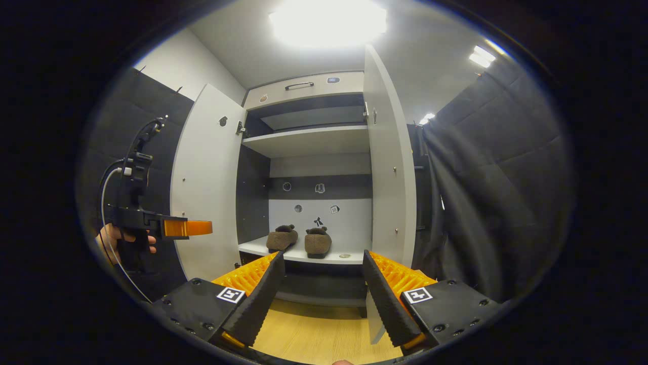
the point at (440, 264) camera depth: 33.4 in
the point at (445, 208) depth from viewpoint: 37.1 in
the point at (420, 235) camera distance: 38.7 in
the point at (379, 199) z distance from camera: 13.6 in
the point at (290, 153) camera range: 28.8 in
